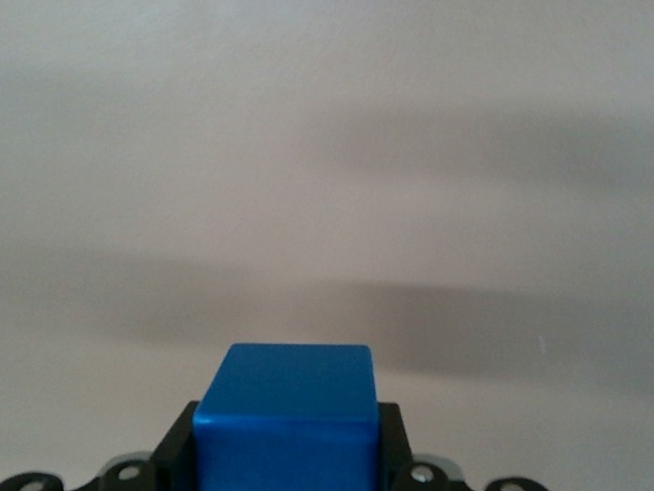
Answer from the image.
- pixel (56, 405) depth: 32.2 centimeters
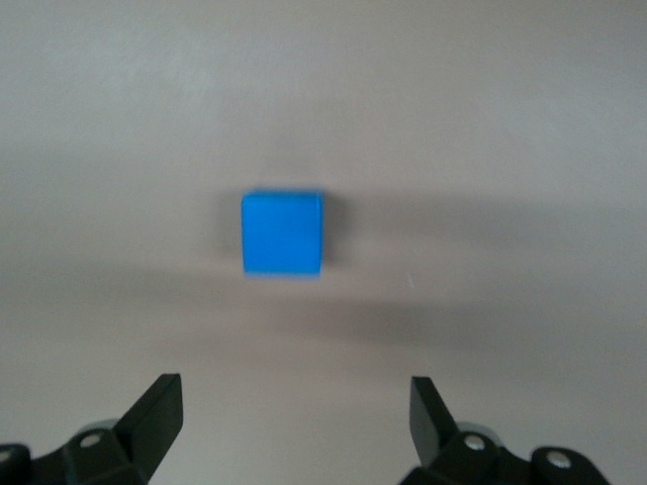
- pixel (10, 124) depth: 26.8 centimeters
